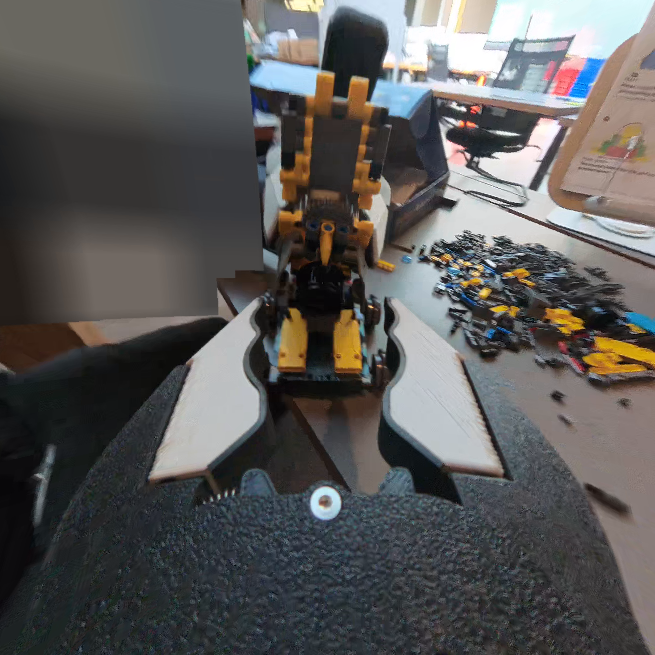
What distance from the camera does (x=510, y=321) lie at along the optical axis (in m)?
0.32

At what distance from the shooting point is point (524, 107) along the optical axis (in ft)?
4.75

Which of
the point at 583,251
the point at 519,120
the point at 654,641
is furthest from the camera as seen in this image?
the point at 519,120

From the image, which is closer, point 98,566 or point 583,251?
point 98,566

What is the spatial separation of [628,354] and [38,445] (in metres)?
0.64

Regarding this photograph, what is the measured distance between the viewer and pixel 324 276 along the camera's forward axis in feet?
0.56

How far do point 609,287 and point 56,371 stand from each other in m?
0.76

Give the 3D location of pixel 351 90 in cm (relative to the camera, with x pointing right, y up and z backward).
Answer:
(1.1, 10.8, -12.5)

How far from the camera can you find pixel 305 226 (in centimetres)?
15.7

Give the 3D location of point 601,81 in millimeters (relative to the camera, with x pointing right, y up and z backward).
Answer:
(402, 362, -403)

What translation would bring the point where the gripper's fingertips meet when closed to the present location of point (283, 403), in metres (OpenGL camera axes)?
(-0.041, -0.085, -0.102)

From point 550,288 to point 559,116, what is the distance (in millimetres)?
1692

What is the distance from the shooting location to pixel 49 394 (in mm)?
342

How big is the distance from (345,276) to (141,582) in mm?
163

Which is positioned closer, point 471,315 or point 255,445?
point 255,445

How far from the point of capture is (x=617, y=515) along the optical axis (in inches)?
7.56

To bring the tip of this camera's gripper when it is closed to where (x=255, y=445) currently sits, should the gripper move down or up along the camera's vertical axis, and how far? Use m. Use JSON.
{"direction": "down", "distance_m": 0.043}

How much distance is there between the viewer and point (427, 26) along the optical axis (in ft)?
14.43

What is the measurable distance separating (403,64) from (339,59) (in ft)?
18.38

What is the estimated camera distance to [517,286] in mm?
370

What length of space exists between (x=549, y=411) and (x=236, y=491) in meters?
0.29

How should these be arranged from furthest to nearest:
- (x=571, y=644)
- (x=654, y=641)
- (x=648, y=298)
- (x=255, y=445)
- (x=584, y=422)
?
(x=648, y=298) → (x=584, y=422) → (x=654, y=641) → (x=255, y=445) → (x=571, y=644)

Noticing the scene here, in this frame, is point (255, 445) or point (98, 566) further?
point (255, 445)

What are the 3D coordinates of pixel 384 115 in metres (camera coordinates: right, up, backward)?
(0.027, 0.099, -0.129)

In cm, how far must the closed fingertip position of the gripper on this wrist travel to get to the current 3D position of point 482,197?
64.9

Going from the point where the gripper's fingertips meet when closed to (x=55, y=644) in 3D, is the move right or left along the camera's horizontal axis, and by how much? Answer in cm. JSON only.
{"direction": "left", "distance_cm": 3.8}

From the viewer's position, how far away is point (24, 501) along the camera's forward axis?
0.822 ft
